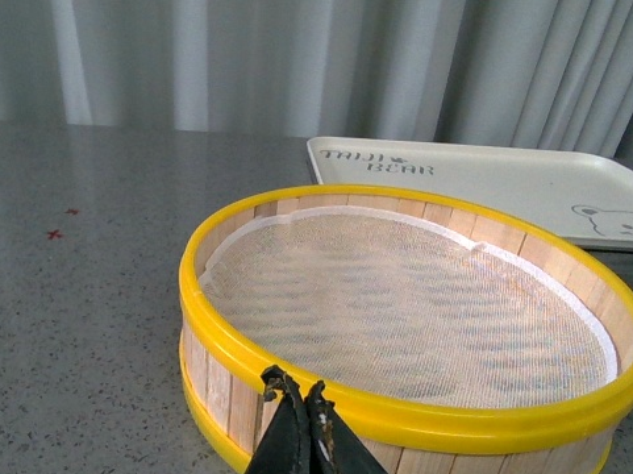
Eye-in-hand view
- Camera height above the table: 180 mm
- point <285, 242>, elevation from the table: 36 mm
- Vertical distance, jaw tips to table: 109 mm
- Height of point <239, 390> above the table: 46 mm
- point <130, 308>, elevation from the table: 0 mm
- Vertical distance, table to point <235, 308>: 29 mm
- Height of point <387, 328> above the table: 28 mm
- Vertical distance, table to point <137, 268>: 0 mm
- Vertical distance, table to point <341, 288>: 28 mm
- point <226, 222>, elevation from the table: 60 mm
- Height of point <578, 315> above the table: 39 mm
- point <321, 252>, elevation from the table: 31 mm
